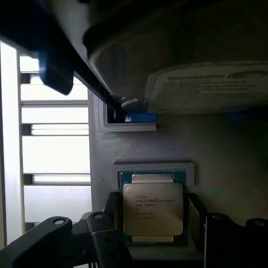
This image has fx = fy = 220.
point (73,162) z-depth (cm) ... 17
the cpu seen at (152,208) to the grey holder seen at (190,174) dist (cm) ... 3
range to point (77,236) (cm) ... 10
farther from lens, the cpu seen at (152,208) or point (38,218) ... point (38,218)
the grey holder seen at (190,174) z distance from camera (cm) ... 15
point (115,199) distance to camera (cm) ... 14
